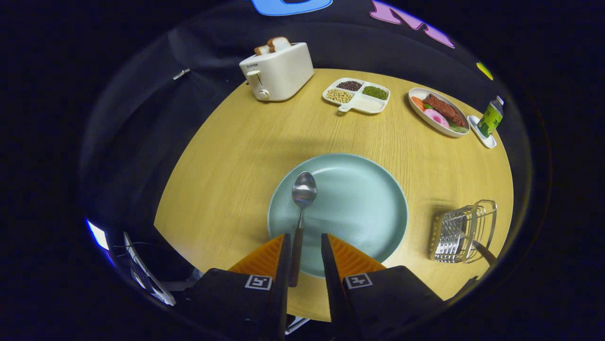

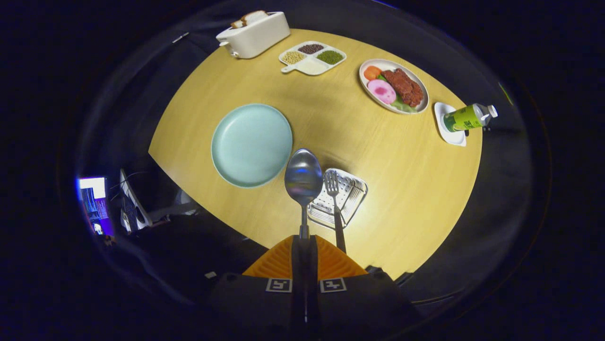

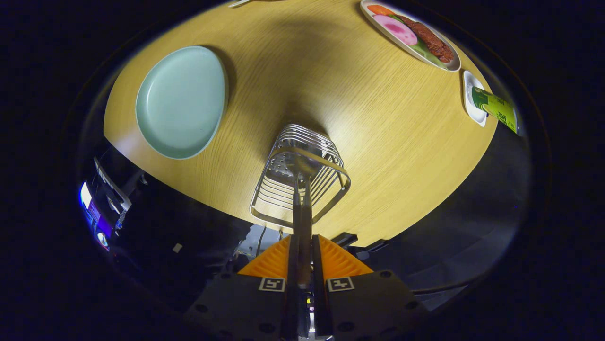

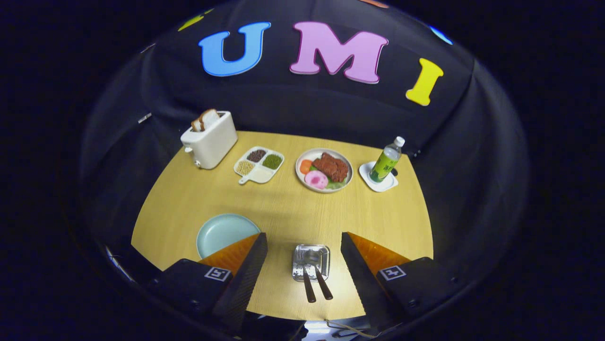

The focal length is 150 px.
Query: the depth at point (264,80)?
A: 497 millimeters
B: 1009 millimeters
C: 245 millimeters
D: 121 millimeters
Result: A: 497 millimeters
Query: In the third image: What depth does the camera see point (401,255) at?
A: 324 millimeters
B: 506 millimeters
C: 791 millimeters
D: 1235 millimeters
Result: B: 506 millimeters
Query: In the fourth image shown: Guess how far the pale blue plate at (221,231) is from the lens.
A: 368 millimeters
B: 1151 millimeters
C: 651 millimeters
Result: A: 368 millimeters
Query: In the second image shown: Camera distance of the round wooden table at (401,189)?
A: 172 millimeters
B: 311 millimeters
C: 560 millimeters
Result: B: 311 millimeters
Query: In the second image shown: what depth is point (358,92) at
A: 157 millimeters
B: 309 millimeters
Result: B: 309 millimeters
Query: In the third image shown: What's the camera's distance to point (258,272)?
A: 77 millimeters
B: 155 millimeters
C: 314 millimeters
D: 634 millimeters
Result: A: 77 millimeters
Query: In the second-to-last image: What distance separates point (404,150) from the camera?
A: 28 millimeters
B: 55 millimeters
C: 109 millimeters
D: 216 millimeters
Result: D: 216 millimeters
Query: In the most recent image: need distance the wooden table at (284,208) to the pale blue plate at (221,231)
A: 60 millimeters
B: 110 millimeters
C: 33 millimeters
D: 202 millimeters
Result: D: 202 millimeters
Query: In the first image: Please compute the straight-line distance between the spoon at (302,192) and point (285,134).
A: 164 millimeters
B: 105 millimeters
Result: A: 164 millimeters
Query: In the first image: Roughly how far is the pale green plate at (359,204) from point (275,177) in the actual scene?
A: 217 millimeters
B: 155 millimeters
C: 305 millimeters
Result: B: 155 millimeters
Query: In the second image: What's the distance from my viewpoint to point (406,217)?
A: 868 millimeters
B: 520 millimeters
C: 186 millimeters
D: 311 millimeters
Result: D: 311 millimeters
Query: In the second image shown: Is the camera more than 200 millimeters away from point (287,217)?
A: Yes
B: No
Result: A: Yes
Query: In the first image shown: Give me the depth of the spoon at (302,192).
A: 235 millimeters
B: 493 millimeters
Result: A: 235 millimeters
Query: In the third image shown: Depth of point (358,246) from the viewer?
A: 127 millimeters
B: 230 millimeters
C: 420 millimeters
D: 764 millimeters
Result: C: 420 millimeters
